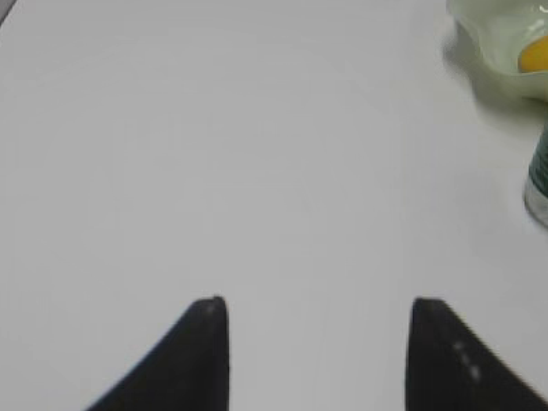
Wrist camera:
The estimated depth of the spot at pixel column 443, row 257 from the camera is 431 mm.
Measured from the camera, the spot at pixel column 544, row 342 is 392 mm away.
Of the pair the spot at pixel column 101, row 37 and the spot at pixel column 302, row 396, the one farther out is the spot at pixel column 101, row 37.
From the viewpoint of this photo, the spot at pixel column 42, row 145 is 495 mm away.
